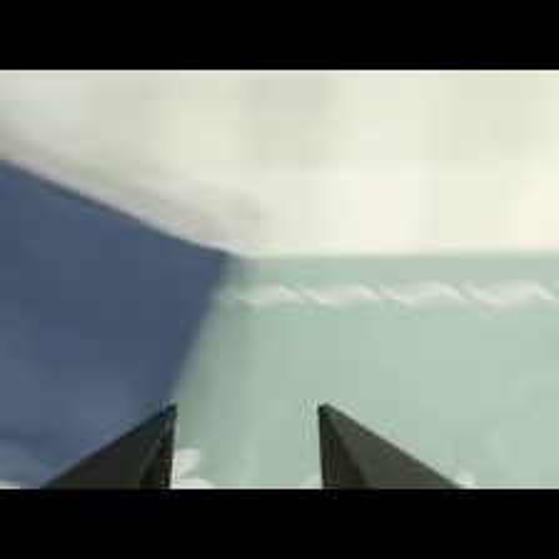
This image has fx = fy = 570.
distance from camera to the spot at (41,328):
0.311m
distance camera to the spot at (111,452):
0.150m
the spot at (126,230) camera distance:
0.291m
